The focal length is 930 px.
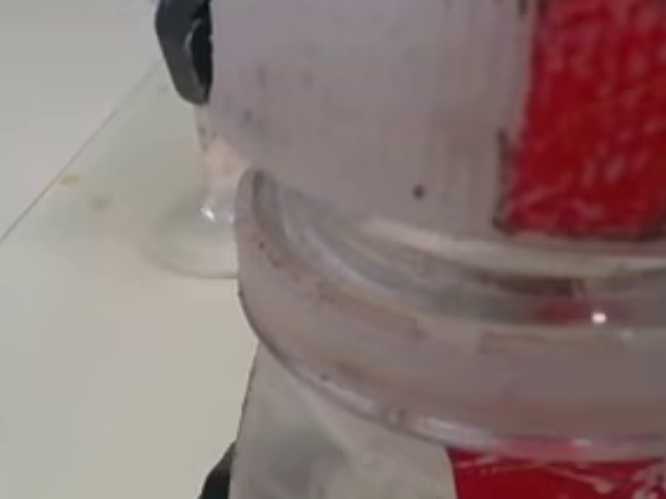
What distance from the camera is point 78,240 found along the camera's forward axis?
363 mm

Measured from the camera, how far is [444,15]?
0.203ft

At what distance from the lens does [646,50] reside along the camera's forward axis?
61mm

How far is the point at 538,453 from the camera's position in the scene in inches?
2.33

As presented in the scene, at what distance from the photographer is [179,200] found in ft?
1.257

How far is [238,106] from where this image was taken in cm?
6.7

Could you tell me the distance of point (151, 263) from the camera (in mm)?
347

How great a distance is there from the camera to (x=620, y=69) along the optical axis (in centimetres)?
6.1
